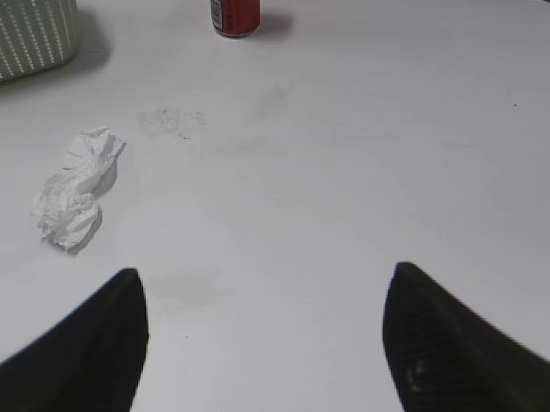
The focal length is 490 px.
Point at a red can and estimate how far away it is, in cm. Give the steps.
Position in the image: (233, 5)
Endpoints: (211, 9), (259, 9)
Apparent size = 259 − 211 = 48 px
Physical size ≈ 5.3 cm
Depth = focal length × physical size / apparent size = 490 × 5.3 / 48 = 54.1 cm
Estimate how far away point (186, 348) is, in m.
0.330
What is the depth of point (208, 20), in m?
0.584
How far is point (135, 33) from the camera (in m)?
0.566
